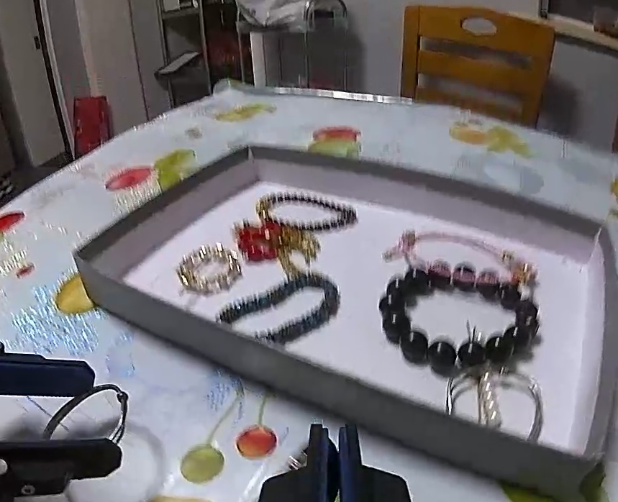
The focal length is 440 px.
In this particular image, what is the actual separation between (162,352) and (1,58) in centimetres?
350.3

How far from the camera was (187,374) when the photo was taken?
215 millimetres

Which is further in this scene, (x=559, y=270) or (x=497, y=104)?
(x=497, y=104)

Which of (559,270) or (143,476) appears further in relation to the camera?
(559,270)

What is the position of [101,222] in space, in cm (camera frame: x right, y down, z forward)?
(-18.4, -3.1, 36.5)

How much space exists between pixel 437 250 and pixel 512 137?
30.3 centimetres

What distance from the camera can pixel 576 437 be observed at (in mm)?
158

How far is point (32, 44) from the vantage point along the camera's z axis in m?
2.634

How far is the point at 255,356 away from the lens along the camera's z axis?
18.9 cm

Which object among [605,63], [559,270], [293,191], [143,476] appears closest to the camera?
[143,476]

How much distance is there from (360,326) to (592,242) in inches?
6.95

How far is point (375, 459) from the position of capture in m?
0.169

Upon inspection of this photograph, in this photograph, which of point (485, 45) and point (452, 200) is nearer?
point (452, 200)

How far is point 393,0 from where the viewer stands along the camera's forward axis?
46.74 inches

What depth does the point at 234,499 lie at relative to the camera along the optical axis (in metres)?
0.156

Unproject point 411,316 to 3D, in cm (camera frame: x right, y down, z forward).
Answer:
(5.6, 3.6, 23.9)

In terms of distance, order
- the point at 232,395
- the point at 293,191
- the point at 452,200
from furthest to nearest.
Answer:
the point at 293,191
the point at 452,200
the point at 232,395

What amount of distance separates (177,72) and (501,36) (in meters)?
1.985

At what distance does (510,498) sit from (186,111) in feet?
2.109

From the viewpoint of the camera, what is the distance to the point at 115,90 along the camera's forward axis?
2275 mm

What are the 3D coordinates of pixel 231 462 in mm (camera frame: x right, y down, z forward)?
(-34, 88, 171)

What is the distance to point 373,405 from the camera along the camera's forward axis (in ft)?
0.542

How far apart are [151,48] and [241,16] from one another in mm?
1459
